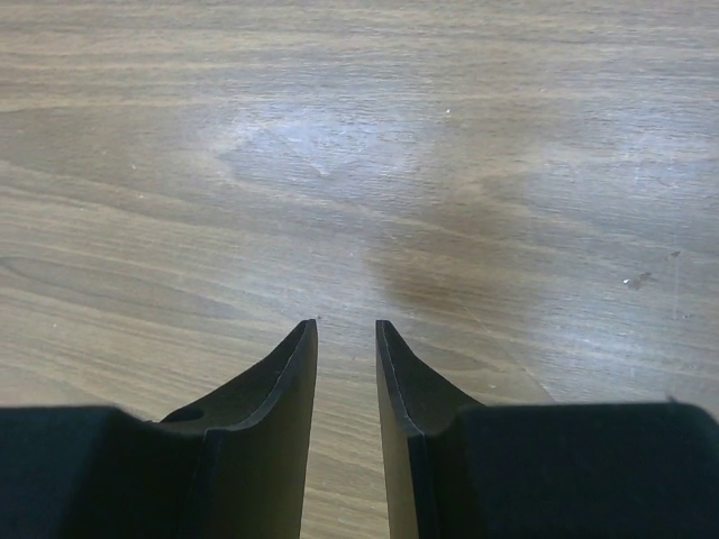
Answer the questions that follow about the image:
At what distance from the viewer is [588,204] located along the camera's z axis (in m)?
0.155

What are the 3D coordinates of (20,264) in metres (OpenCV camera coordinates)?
(-0.186, -0.004, 0.237)

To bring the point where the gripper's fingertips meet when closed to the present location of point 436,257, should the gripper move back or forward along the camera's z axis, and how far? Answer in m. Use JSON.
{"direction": "forward", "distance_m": 0.025}

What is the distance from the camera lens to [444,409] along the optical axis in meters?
0.075

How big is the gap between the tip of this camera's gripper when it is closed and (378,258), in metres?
0.043

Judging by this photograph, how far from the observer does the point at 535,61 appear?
0.482ft

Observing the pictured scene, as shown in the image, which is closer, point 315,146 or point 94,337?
point 315,146

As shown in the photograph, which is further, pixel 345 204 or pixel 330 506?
pixel 330 506

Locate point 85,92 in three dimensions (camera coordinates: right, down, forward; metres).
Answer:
(-0.125, -0.081, 0.197)

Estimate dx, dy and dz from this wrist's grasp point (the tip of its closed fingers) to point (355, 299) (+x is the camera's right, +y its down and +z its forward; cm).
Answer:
(0.3, -0.8, 4.0)

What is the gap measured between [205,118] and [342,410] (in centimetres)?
14.3

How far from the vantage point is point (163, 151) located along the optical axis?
194 mm

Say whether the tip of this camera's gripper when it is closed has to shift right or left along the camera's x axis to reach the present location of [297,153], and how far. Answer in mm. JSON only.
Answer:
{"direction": "left", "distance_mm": 20}

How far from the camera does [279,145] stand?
17.9 cm

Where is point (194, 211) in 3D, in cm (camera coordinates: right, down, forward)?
(-7.6, -2.7, 19.8)

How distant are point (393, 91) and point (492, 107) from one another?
0.036 m

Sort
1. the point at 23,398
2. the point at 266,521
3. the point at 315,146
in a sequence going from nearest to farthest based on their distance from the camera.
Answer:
the point at 266,521, the point at 315,146, the point at 23,398

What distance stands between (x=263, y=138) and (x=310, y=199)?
0.031m

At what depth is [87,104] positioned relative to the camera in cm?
19.8

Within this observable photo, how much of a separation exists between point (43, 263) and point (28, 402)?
9.8 centimetres

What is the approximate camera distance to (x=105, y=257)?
0.220 m

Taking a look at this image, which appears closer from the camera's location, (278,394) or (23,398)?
(278,394)

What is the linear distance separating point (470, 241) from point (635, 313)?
0.065 meters

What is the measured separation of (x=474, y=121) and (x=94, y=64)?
0.166 meters

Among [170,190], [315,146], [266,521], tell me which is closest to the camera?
[266,521]

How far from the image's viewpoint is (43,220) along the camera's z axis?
0.224 metres

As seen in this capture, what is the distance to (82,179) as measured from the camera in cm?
21.0
